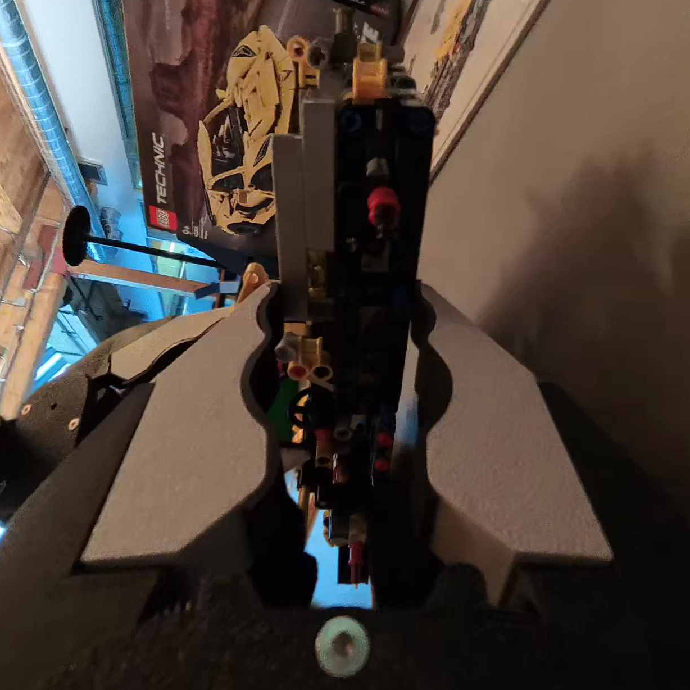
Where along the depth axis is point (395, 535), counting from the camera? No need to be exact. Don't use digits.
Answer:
Seven inches
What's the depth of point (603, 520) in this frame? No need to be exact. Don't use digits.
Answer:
Three inches
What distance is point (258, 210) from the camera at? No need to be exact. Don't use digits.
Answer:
Twenty-five inches
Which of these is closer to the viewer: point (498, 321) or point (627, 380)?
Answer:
Point (627, 380)
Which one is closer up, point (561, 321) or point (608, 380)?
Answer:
Point (608, 380)
